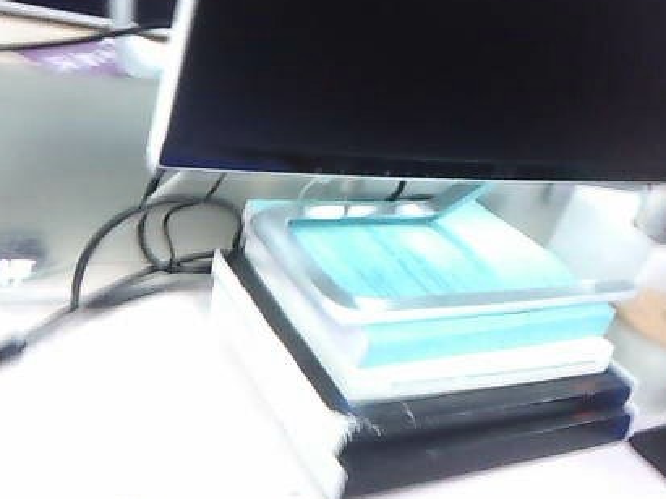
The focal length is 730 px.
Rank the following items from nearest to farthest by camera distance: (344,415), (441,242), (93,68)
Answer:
(344,415)
(93,68)
(441,242)

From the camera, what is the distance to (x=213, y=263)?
0.59m

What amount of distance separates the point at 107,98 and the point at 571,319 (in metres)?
0.39

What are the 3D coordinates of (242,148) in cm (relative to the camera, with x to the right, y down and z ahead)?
(-5.1, -5.8, 41.3)

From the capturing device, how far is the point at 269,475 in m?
0.46

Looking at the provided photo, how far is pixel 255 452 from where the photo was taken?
477mm

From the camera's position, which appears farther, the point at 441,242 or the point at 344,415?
the point at 441,242

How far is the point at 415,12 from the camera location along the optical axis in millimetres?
425

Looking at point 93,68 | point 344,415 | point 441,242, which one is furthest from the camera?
point 441,242

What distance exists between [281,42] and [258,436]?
0.26m

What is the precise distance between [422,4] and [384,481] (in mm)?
294

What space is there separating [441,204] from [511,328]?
170mm

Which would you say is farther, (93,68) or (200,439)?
(93,68)

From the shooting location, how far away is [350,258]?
0.54 m

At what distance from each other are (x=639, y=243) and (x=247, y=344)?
0.40 metres

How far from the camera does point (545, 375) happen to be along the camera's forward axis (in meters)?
0.57

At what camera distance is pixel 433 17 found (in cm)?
43.2

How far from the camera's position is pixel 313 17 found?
0.39 metres

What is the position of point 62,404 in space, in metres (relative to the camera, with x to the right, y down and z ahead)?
(-0.172, 0.099, 0.462)

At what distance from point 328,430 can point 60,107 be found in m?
0.29

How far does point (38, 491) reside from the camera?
0.40 metres

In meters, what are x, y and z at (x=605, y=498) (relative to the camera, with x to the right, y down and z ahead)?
(0.195, 0.179, 0.551)

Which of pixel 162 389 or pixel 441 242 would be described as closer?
pixel 162 389
